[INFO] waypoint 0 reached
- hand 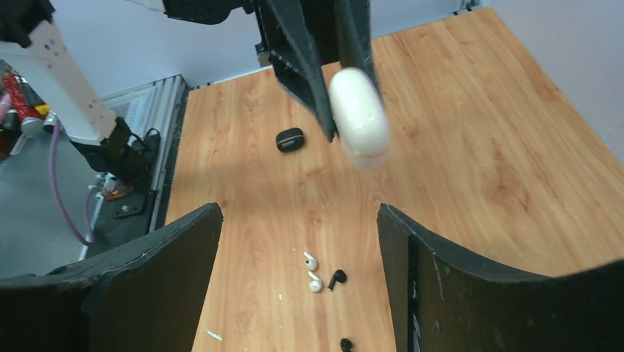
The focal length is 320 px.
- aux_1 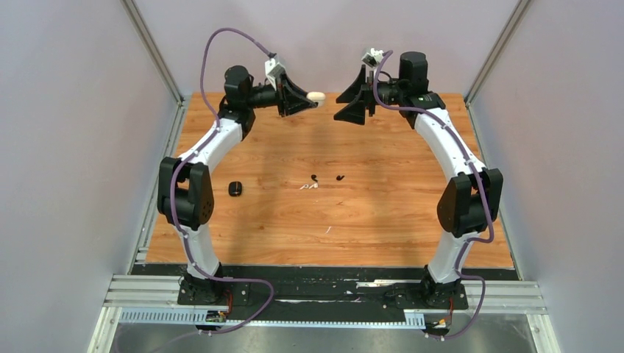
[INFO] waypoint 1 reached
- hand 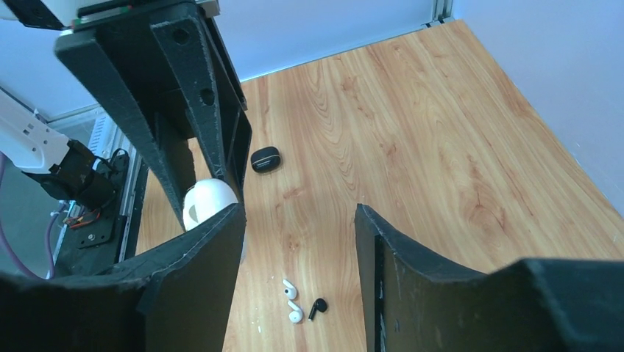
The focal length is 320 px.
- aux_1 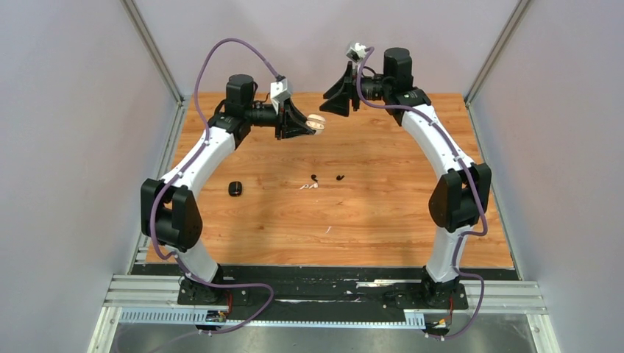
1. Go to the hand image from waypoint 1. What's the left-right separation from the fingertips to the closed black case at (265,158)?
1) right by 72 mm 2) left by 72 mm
2)
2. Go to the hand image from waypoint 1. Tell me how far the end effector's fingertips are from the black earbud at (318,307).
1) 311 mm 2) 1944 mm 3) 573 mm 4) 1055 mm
1)
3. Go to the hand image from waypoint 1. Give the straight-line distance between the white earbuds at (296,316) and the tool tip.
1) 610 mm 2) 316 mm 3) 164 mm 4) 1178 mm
2)
